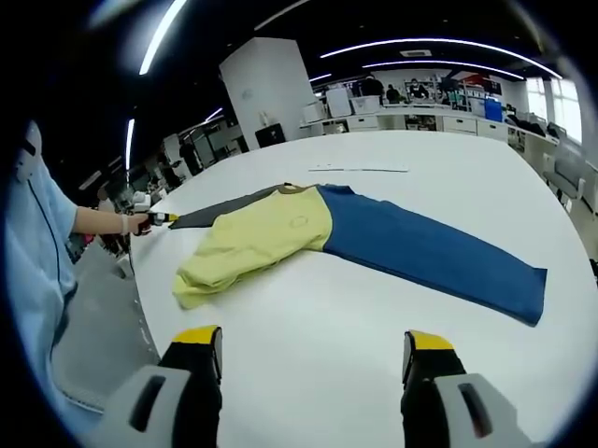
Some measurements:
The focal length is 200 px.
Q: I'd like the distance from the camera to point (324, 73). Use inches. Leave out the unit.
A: 168.3
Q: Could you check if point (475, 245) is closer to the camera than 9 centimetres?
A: Nope.
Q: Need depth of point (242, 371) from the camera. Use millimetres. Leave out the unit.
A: 157
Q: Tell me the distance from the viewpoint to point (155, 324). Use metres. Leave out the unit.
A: 0.233
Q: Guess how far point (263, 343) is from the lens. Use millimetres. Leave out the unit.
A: 180
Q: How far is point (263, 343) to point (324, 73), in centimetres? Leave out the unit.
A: 646.8
